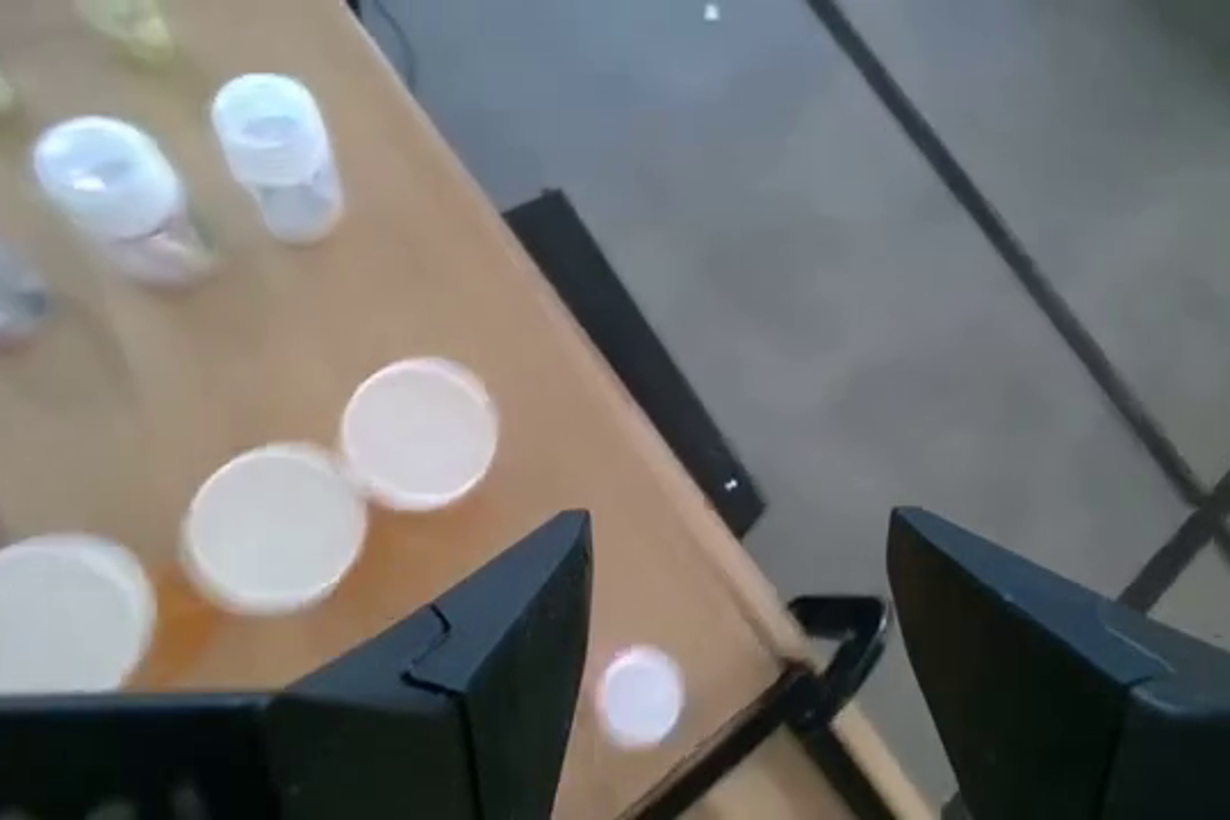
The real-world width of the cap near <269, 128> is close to 0.031m.
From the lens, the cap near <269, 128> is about 0.233m away.
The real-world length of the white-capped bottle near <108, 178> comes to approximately 0.065m.
